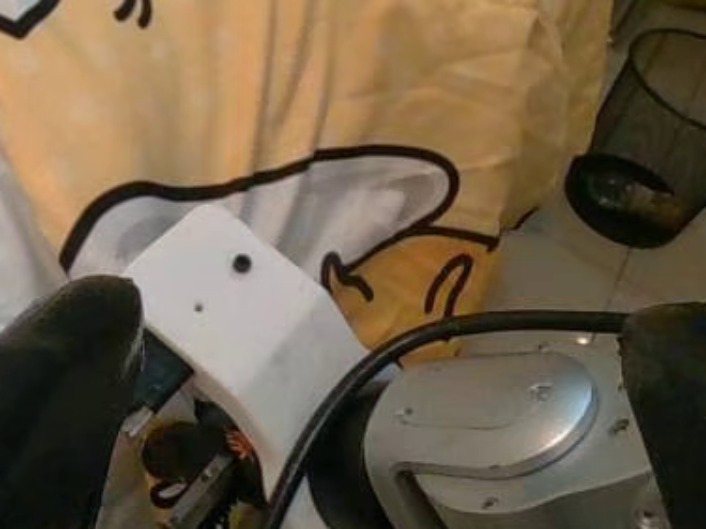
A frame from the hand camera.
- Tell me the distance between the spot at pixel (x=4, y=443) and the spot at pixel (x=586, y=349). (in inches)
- approximately 6.5in
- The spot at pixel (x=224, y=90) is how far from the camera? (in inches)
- approximately 12.1in
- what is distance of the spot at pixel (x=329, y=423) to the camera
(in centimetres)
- approximately 23.0cm
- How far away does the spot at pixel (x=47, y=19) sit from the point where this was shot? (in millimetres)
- approximately 268mm
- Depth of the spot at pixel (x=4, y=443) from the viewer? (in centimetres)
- approximately 6.4cm
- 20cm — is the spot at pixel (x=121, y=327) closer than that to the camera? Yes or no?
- yes
